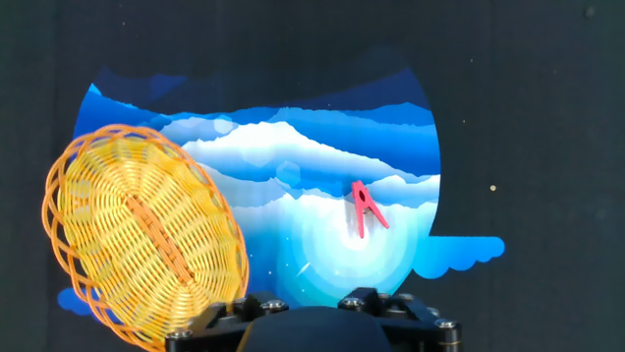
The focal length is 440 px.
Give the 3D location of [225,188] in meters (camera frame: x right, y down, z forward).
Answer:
(-0.086, 0.012, 0.439)

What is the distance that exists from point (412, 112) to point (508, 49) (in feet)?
0.402

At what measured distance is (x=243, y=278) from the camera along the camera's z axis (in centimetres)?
39.1

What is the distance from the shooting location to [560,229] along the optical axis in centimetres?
45.4

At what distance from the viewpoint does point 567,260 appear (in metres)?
0.452

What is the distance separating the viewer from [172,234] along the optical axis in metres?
0.424

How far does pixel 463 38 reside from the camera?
0.463 metres

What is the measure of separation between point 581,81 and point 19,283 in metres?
0.597

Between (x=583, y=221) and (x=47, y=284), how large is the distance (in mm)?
534

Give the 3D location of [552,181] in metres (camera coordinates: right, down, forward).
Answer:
(0.248, 0.006, 0.457)

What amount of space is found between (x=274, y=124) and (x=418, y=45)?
169mm

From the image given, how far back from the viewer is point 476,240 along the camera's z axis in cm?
44.9

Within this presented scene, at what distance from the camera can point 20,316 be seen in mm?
421

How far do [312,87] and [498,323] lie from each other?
0.303 meters

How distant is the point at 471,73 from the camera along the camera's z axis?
1.511 ft

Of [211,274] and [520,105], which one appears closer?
[211,274]

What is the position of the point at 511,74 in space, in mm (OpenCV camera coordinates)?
(207, -106, 463)

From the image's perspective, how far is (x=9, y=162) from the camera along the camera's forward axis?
428 millimetres

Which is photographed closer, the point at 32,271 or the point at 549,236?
the point at 32,271

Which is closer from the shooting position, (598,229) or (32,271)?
(32,271)

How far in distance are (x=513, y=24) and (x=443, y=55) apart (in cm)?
8.3
